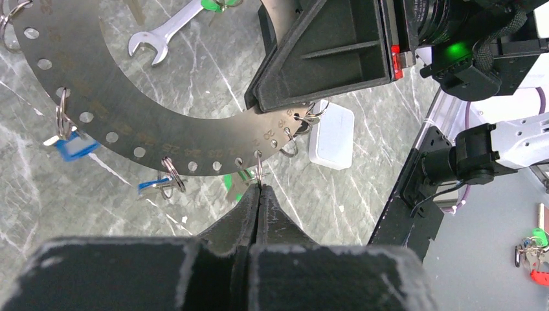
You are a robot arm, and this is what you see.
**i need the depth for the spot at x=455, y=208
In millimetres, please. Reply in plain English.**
From the lens, the spot at x=455, y=208 is about 559 millimetres away.

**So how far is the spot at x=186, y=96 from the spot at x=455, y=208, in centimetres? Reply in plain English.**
distance from the spot at x=186, y=96 to the spot at x=455, y=208 is roughly 55.0 centimetres

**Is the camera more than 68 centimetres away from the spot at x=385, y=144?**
Nope

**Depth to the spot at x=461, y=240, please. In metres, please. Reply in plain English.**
In this image, the depth of the spot at x=461, y=240 is roughly 0.557 metres.

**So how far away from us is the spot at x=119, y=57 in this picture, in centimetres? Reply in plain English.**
In camera coordinates, the spot at x=119, y=57 has a depth of 35.7 centimetres.

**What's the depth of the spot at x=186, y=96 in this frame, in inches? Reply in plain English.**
The distance from the camera to the spot at x=186, y=96 is 15.1 inches.

